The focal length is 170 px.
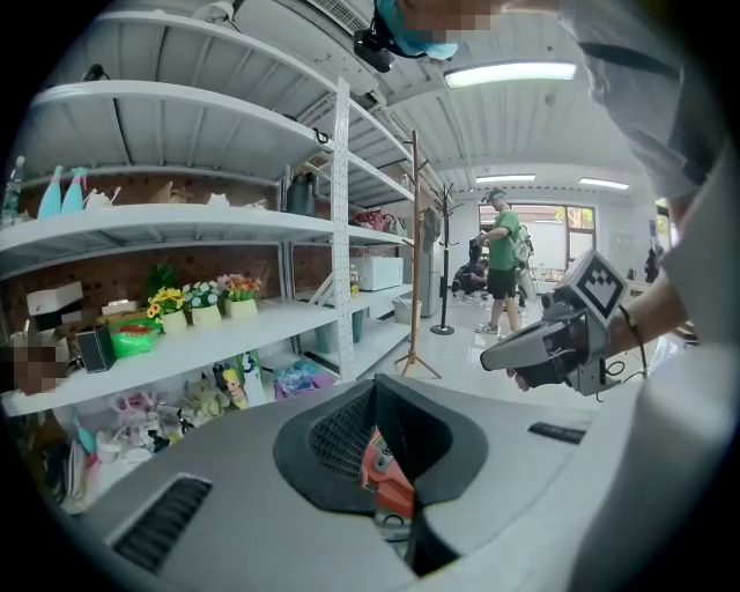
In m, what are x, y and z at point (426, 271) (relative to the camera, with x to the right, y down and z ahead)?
(0.727, -0.339, 2.409)

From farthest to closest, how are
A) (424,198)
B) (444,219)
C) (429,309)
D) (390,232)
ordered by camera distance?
(424,198), (429,309), (444,219), (390,232)

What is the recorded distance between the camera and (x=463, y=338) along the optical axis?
6.125ft

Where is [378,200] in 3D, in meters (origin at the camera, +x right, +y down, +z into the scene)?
(0.039, -0.945, 1.621)

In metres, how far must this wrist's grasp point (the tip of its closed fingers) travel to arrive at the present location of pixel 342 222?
0.845

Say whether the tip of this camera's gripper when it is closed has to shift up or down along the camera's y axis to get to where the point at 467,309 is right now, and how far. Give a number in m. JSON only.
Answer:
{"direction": "down", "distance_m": 0.216}

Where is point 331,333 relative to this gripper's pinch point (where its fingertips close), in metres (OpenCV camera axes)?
(-0.314, 0.218, 1.082)

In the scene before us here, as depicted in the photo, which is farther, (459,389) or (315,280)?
(315,280)

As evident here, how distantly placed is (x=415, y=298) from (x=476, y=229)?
491.6cm

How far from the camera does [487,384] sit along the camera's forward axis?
3.489ft

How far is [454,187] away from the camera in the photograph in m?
4.328

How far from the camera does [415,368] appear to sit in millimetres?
1329

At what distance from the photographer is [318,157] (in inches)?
52.33

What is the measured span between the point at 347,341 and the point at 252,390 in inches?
21.06

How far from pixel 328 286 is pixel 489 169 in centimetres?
450.0

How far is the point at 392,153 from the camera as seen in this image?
53.08 inches

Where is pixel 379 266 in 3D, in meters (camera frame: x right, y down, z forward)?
(0.038, -0.213, 1.287)

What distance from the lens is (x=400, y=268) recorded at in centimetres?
156.7

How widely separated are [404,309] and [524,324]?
198.4 centimetres

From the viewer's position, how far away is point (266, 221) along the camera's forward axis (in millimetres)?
522

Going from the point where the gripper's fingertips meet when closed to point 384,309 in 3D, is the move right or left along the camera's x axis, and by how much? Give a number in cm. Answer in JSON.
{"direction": "right", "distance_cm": 12.9}

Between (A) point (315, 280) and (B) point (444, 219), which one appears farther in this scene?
(B) point (444, 219)

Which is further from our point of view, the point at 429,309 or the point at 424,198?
the point at 424,198

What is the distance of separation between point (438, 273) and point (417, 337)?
1.286m

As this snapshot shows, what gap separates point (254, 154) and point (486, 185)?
5511 mm

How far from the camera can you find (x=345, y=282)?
2.911ft

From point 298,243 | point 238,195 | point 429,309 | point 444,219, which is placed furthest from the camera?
point 429,309
